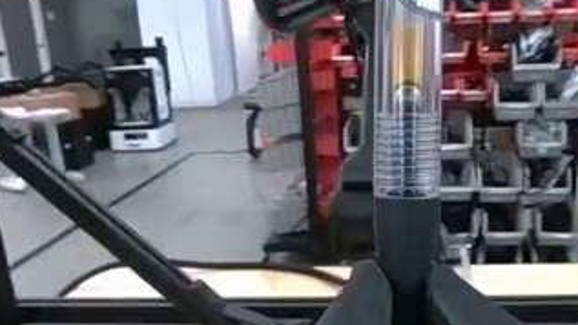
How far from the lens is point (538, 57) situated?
183.5 cm

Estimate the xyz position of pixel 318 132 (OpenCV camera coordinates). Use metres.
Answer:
(0.128, -0.124, 2.479)

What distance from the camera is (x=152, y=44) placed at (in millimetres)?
5337

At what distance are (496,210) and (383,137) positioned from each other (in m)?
2.049

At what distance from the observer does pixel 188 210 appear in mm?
3583

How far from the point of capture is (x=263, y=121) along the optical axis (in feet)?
9.215

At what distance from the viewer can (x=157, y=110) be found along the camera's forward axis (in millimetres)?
5208

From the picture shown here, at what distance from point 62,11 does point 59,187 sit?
5273 mm

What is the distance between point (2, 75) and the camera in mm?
5253

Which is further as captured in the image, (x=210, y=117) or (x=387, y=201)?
(x=210, y=117)

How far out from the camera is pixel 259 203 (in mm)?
3564

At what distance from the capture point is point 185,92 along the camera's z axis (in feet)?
17.937

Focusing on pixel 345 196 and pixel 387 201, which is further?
pixel 345 196

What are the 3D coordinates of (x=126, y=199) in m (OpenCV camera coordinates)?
(-1.034, 0.244, 3.907)

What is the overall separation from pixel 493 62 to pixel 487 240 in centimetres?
60.2

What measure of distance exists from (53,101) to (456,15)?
3515 millimetres

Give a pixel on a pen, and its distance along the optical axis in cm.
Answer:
[409, 130], 9.7 cm

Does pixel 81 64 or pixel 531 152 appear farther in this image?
pixel 81 64
